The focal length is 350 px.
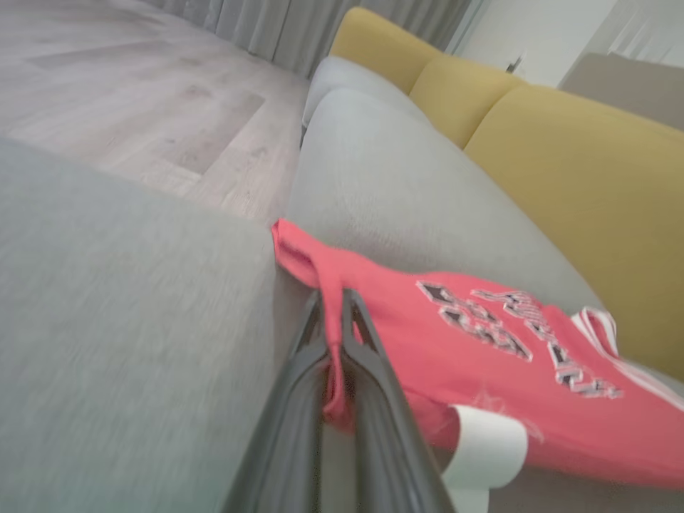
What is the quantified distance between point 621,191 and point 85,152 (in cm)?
127.4

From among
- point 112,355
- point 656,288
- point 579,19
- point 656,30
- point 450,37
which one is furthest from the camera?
point 450,37

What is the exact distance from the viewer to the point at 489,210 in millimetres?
664

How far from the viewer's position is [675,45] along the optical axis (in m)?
1.360

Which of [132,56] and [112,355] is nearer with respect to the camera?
[112,355]

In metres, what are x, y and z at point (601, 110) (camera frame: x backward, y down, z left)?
(-0.952, -0.397, -0.704)

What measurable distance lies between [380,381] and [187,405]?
9.4 cm

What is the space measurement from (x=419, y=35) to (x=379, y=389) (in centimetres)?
368.5

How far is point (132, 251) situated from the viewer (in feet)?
0.607

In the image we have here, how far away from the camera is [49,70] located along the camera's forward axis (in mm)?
1148

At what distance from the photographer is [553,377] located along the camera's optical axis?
0.793 feet

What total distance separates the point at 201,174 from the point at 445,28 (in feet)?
9.849

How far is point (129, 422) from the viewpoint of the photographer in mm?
115

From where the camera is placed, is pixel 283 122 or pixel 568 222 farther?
pixel 283 122

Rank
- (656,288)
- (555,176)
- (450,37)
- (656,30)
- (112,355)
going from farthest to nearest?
(450,37) > (656,30) > (555,176) > (656,288) > (112,355)

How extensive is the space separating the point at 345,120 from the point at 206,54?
1.970 meters

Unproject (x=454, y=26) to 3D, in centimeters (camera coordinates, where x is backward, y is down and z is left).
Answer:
(-309.5, -201.1, -97.7)

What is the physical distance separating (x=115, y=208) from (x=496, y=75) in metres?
1.718

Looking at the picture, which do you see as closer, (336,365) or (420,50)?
(336,365)

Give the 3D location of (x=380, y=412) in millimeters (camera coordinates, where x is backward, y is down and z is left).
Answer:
(-66, 30, -7)

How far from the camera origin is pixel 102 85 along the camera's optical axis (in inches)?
48.58

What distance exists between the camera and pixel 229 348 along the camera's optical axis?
0.517ft

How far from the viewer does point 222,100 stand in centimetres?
170.3
